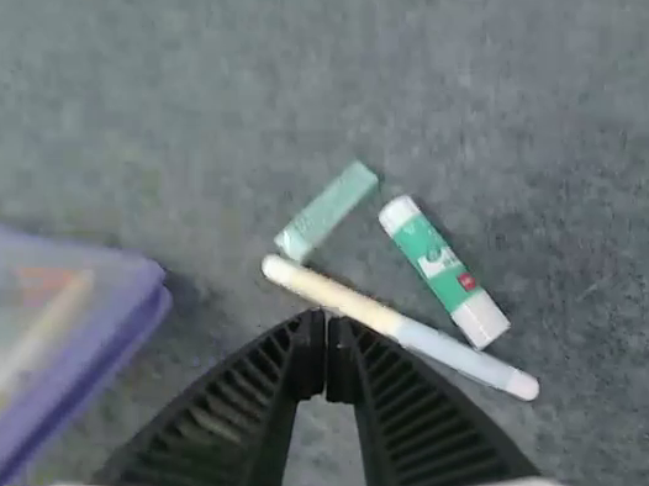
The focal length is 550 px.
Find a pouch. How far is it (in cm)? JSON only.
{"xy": [51, 327], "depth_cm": 27.6}
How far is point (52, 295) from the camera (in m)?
0.28
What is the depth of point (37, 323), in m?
0.28
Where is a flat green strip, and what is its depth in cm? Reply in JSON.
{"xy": [326, 210], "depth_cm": 30.0}
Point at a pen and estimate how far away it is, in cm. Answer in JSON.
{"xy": [396, 325], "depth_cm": 27.2}
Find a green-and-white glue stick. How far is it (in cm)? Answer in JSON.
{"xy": [443, 268], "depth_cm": 27.2}
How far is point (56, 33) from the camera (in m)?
0.35
